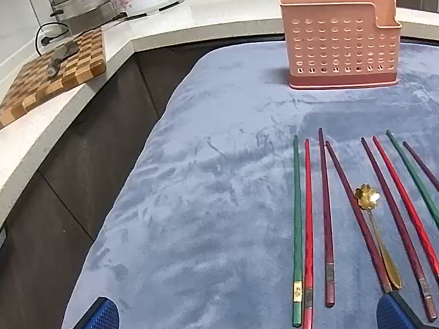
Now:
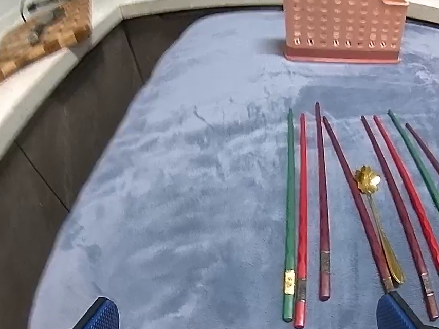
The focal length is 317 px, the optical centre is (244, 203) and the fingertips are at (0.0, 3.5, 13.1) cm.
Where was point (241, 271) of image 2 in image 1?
[255, 284]
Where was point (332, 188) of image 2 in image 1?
[335, 207]
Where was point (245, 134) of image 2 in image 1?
[255, 161]
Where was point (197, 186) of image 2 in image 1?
[213, 210]
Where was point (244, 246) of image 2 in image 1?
[257, 262]
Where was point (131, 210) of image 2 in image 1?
[154, 233]
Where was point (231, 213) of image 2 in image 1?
[244, 233]
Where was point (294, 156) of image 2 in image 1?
[300, 179]
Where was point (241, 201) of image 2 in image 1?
[253, 223]
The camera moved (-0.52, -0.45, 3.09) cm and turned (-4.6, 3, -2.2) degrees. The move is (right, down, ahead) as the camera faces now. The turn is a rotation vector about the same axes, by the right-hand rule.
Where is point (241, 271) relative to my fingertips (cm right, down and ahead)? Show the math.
Same point in image 1: (255, 284)
Lens distortion: too large to triangulate
Depth by eye: about 25.2 cm
Right of the camera = (x - centre x) * depth / focal length = (241 - 244) * 25.2 / 317 = -0.2 cm
Down from the camera = (y - centre y) * depth / focal length = (271 - 203) * 25.2 / 317 = 5.4 cm
Offset = (right, down, depth) - fingertips = (-0.2, 5.4, 25.2) - (0.0, 3.5, 13.1) = (-0.2, 1.9, 12.1) cm
Would closing now pinch that exact spot? no
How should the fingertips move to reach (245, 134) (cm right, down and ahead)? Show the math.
Same point in image 1: (255, 161)
Lens distortion: small
With the camera's turn undone = (255, 161) rotated by (4.6, -3, 2.2) degrees = (241, 135)
Disparity in x = 241 - 245 = -4 px, too small to triangulate
Depth by eye: about 34.6 cm
Right of the camera = (x - centre x) * depth / focal length = (245 - 244) * 34.6 / 317 = 0.1 cm
Down from the camera = (y - centre y) * depth / focal length = (134 - 203) * 34.6 / 317 = -7.5 cm
Offset = (right, down, depth) - fingertips = (0.1, -7.5, 34.6) - (0.0, 3.5, 13.1) = (0.1, -11.0, 21.5) cm
Would closing now pinch that exact spot? no
